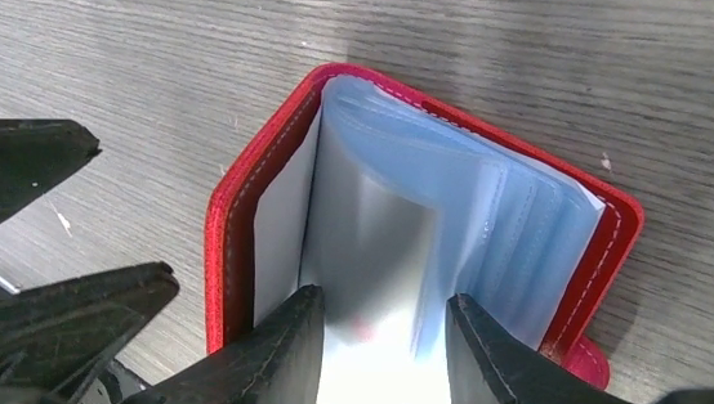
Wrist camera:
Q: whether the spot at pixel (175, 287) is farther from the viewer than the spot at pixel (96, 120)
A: No
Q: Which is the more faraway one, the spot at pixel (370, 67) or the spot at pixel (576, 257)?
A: That's the spot at pixel (370, 67).
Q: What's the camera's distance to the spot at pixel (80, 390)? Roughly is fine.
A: It's 15 centimetres away.
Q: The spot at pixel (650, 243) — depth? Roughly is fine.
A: The camera is 12 centimetres from the spot at pixel (650, 243).
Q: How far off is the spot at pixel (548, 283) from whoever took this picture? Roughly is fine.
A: That's 13 centimetres.
